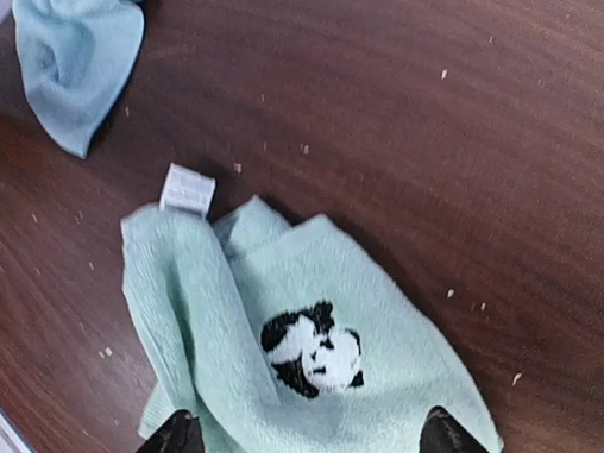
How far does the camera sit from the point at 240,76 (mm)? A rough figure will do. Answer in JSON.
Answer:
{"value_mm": 291}
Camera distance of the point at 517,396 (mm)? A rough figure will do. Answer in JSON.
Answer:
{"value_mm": 200}
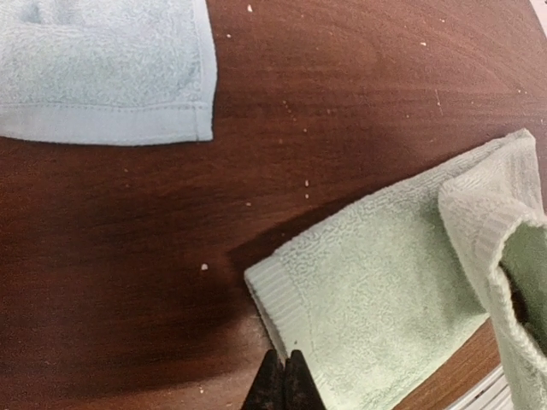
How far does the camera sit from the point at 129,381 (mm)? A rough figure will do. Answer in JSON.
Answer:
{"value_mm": 104}
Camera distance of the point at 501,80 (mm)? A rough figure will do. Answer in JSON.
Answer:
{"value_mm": 196}
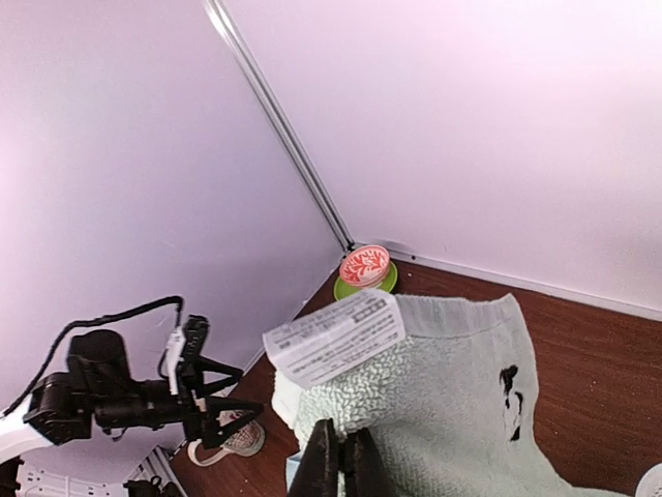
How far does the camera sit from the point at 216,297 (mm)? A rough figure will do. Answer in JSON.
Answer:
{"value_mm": 735}
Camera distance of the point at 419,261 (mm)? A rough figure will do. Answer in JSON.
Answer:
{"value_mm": 784}
